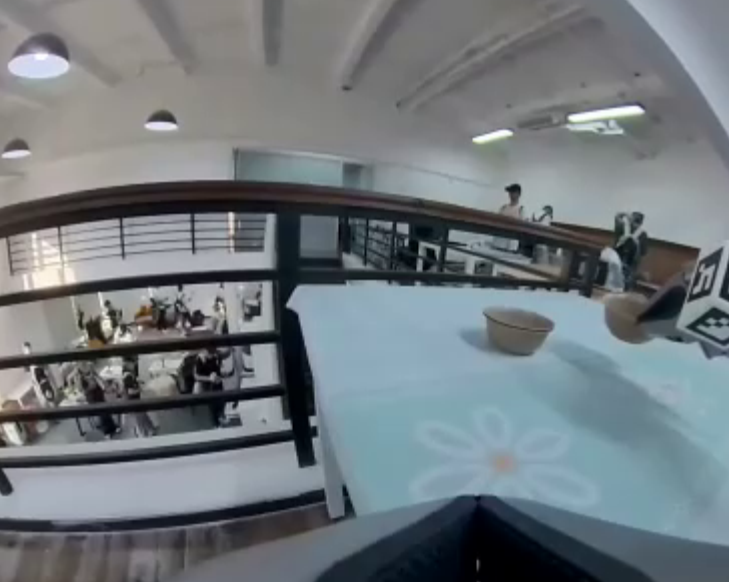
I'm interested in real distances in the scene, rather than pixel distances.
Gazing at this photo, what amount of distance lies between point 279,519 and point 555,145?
672.7cm

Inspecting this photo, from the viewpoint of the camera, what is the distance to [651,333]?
0.904 ft

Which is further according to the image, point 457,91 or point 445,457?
point 457,91

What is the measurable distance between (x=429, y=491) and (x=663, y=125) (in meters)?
5.637

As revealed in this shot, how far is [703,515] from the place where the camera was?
92 millimetres

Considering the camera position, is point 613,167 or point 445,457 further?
point 613,167

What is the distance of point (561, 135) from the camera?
4.819m

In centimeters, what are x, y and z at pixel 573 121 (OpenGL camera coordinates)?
(272.9, 262.3, -346.5)

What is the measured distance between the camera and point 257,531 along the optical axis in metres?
0.827

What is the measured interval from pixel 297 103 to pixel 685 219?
6762 millimetres

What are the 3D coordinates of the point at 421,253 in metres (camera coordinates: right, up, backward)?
(0.694, 0.490, -3.818)

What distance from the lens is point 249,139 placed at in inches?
230.83

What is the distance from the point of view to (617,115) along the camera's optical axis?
2.801 metres

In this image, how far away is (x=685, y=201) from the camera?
8.862ft

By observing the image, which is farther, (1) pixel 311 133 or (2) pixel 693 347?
(1) pixel 311 133

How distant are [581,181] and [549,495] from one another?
6028mm

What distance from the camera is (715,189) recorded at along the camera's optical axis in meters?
2.272

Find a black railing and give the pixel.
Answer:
(135,223)
